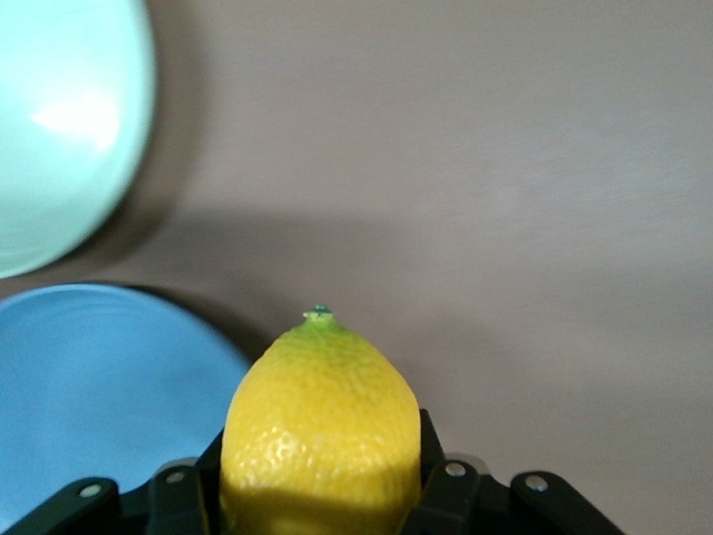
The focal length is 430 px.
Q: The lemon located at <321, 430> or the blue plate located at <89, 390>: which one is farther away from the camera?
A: the blue plate
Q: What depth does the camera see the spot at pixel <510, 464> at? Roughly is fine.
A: 218 mm
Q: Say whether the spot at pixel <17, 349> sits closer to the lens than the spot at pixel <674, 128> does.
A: no
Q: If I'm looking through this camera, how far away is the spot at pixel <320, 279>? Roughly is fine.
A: 217 mm
